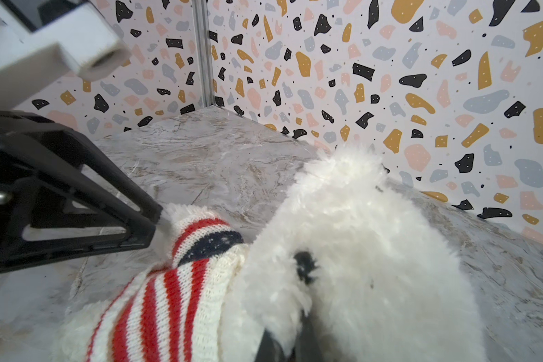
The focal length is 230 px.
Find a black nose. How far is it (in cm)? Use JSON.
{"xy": [304, 259], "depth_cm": 9.3}
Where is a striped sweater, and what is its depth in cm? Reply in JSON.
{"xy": [153, 348], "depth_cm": 12.8}
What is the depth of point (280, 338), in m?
0.072
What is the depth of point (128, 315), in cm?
13.7
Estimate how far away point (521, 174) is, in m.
0.446
